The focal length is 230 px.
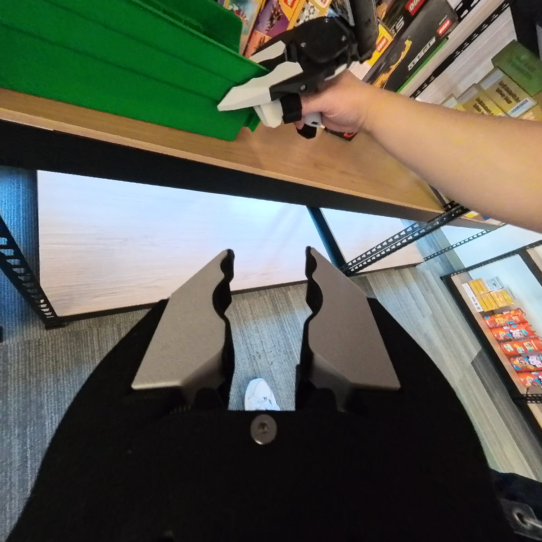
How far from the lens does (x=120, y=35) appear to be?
0.611 feet

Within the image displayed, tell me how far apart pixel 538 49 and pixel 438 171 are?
126.6 cm

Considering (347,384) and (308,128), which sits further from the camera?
(308,128)

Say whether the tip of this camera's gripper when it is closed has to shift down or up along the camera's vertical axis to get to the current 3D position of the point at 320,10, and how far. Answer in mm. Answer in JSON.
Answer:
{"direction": "up", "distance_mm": 356}

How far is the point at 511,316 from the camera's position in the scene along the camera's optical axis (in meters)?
2.171

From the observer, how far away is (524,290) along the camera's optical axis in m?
2.327

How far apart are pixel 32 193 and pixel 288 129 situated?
86.8cm

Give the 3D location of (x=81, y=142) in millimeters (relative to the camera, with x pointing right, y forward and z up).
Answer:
(-188, 226, 128)

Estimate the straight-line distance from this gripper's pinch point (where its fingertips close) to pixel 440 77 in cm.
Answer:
145.1

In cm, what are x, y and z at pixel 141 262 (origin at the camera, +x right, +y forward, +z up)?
(-42.9, 75.1, 2.7)

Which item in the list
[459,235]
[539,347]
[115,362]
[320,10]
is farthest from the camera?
[459,235]

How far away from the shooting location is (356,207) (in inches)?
22.38

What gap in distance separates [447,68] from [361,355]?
1505 mm

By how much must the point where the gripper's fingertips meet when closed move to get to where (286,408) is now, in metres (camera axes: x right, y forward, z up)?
(0.063, 0.747, -0.556)

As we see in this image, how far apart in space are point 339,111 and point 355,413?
1.098 ft

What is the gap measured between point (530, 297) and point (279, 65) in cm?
336.1

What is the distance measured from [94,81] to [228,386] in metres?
0.796

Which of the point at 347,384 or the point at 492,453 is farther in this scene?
the point at 492,453

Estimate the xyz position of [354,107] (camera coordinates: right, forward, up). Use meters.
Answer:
(0.104, 0.284, 0.204)

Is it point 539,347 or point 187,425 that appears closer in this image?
point 187,425

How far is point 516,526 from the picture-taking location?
6.99 inches

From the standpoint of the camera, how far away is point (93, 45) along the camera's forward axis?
186 millimetres

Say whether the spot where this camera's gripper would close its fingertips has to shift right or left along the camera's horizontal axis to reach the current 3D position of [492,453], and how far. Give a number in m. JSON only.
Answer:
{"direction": "right", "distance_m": 1.486}

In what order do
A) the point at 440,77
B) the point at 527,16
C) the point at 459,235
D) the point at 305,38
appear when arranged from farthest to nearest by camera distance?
the point at 459,235 → the point at 440,77 → the point at 527,16 → the point at 305,38

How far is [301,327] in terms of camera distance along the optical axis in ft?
3.659

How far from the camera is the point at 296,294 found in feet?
3.916

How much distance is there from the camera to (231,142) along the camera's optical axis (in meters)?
0.335
